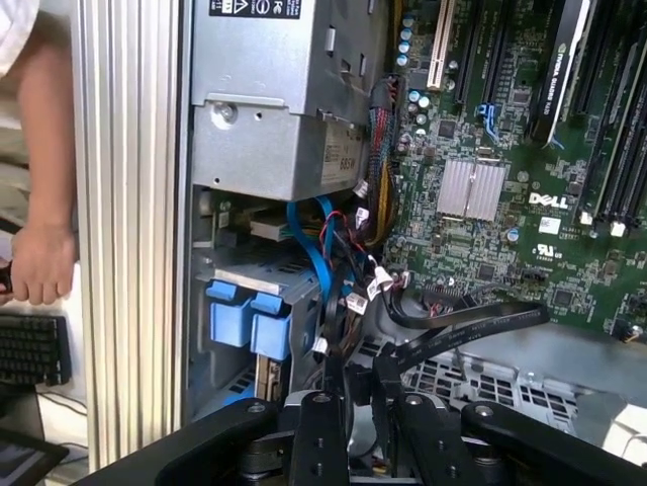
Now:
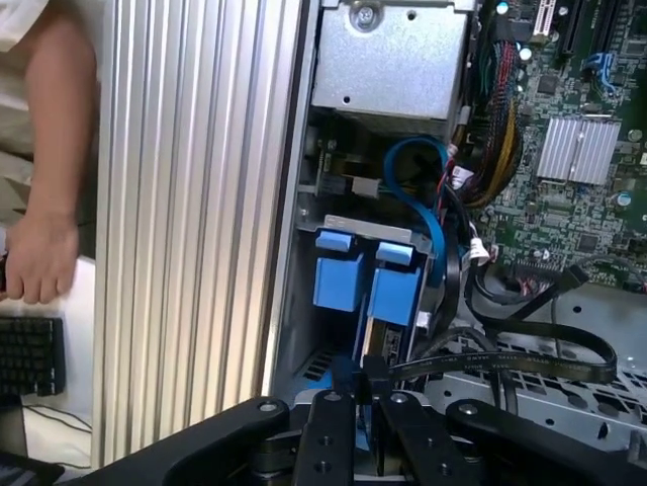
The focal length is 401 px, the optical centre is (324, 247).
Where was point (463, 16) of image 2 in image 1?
[297, 118]
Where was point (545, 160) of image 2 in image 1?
[444, 198]
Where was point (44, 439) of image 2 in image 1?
[55, 423]
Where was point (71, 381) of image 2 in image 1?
[76, 371]
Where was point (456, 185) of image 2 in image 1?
[358, 225]
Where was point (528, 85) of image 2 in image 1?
[429, 129]
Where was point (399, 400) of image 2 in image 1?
on the gripper
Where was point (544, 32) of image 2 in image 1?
[436, 85]
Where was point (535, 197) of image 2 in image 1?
[440, 230]
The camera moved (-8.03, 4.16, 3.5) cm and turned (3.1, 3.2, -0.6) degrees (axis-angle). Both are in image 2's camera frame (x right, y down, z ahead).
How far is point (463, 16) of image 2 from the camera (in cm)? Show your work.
In image 1: (297, 118)
Lens distortion: small
With the camera's turn undone = (297, 118) rotated by (-3.1, -3.2, 0.6) degrees = (276, 141)
Parallax in x = 276 − 463 = -187 px
Pixels from centre = 276 − 324 = -48 px
Depth = (focal length × move right − pixels from centre × move ahead) ÷ parallax = (401 × (-8.03) − (-48) × 3.5) ÷ (-187) = (-3220.03 − (-168)) ÷ (-187) = -3052.03 ÷ (-187) = 16.3 cm
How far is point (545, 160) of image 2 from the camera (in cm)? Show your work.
In image 1: (444, 198)
Lens distortion: small
With the camera's turn undone = (444, 198) rotated by (-3.1, -3.2, 0.6) degrees = (420, 222)
Parallax in x = 420 − 545 = -125 px
Pixels from centre = 420 − 324 = 96 px
Depth = (focal length × move right − pixels from centre × move ahead) ÷ parallax = (401 × (-8.03) − 96 × 3.5) ÷ (-125) = (-3220.03 − 336) ÷ (-125) = -3556.03 ÷ (-125) = 28.4 cm
